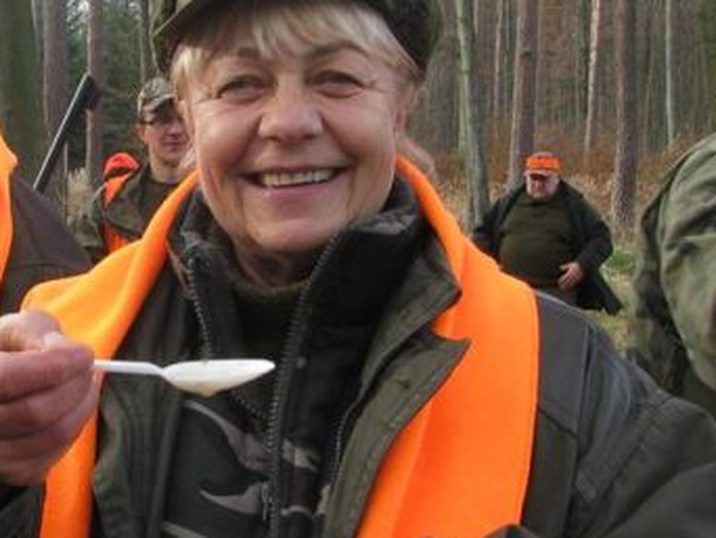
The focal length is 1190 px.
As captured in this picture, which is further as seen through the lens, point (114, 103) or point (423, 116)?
point (423, 116)

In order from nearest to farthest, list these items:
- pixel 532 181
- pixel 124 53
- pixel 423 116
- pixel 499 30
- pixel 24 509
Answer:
1. pixel 24 509
2. pixel 532 181
3. pixel 124 53
4. pixel 499 30
5. pixel 423 116

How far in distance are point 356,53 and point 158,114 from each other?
5.13 m

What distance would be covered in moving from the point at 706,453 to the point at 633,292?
158cm

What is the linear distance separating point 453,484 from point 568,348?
272 mm

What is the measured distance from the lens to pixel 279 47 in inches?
63.9

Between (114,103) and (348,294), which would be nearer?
(348,294)

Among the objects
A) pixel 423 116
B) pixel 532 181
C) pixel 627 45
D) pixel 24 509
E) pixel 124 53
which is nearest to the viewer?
pixel 24 509

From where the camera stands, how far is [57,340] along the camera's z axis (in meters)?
1.23

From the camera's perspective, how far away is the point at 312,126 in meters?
1.62

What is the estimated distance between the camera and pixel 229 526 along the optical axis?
154cm

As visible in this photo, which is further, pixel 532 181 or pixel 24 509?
pixel 532 181

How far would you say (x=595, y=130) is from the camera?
31.2 metres

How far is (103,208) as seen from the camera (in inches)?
271

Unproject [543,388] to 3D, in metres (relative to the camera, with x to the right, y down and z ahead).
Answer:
(0.23, 0.15, 1.53)

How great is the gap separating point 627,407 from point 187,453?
578 mm

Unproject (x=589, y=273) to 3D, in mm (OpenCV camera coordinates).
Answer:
(1901, 44, 10134)

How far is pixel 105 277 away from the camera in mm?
1754

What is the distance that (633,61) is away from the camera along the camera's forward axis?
20.4 metres

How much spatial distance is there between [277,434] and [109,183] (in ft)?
21.5

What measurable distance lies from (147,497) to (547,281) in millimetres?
8985

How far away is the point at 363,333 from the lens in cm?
163

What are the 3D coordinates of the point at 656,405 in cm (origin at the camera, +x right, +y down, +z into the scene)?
(38, 18, 158)
